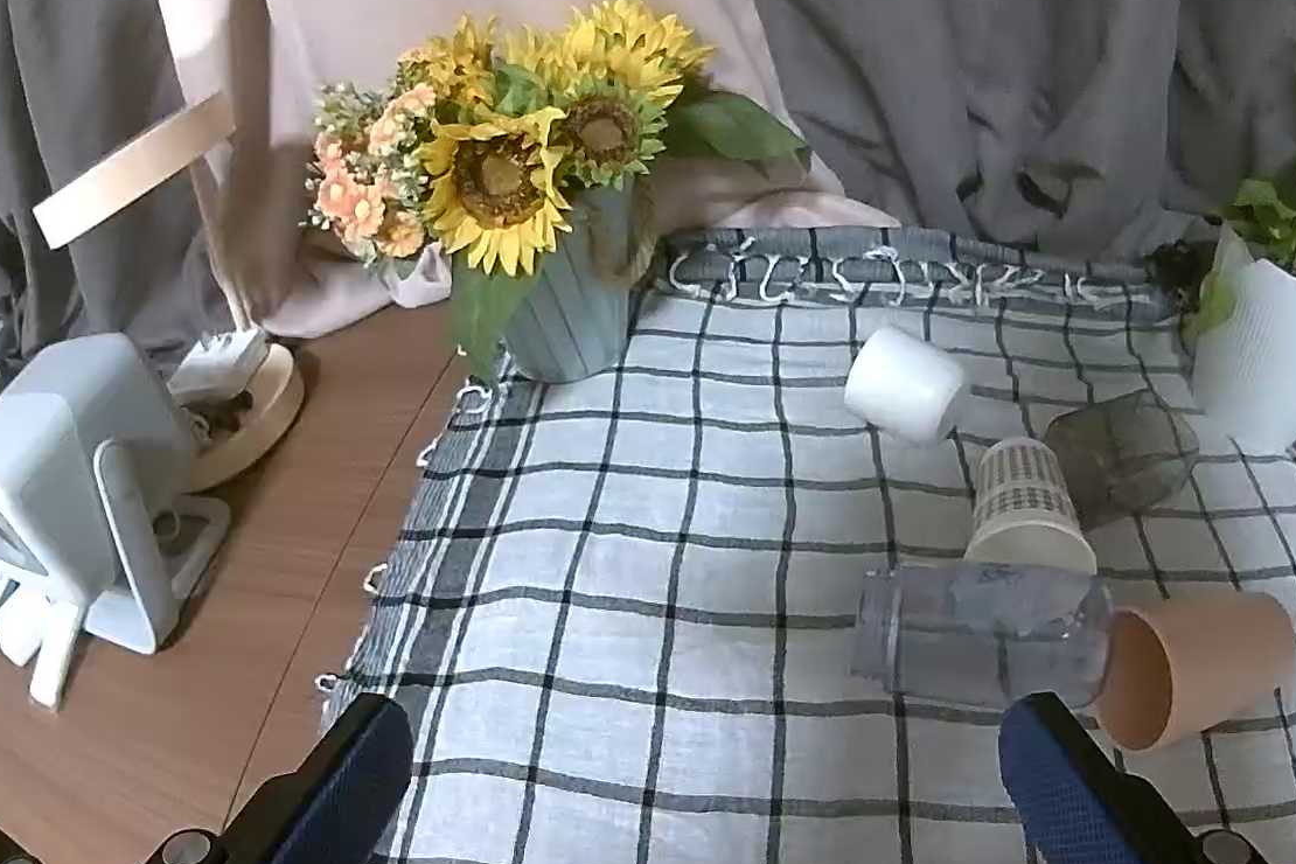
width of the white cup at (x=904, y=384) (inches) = 2.9
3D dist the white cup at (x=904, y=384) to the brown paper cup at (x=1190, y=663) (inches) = 9.5
